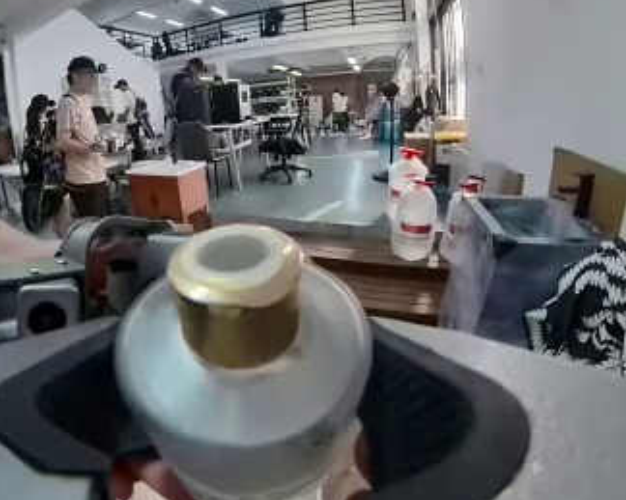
- Estimate the distance between the camera and the surface at (199, 197). Measure in m. A rough figure will do.
- about 2.4 metres
- Estimate the distance between the camera and the surface at (487, 221). Measure in m. A rough figure will do.
- about 1.1 metres
- Estimate the distance between the camera and the surface at (6, 166). Measure in m. A rough figure will do.
- about 2.5 metres
- Estimate the distance between the camera and the surface at (483, 118). Measure in m. A rough figure will do.
- about 2.3 metres
- Estimate the distance between the camera and the surface at (398, 238). Measure in m. A rough figure will do.
- about 2.0 metres
- Estimate the distance between the camera and the surface at (308, 226). Measure in m. A rough figure will do.
- about 2.4 metres
- For this image, is the container at pixel (240, 360) less than 0.085 metres away from the camera? Write 1 for yes and 0 for no.
- 1
- Roughly how far is the container at pixel (240, 360) from the surface at (483, 118) in the actual scene? Measure in m. A rough figure will do.
- about 3.0 metres
